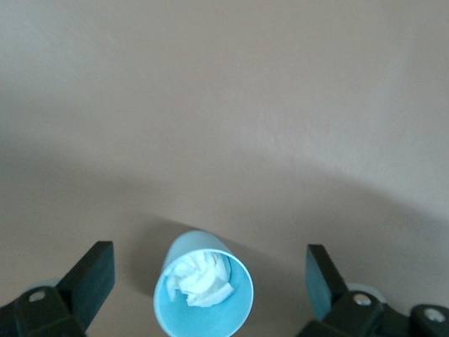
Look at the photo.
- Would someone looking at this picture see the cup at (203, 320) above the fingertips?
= no
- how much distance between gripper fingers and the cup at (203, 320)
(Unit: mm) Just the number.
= 182
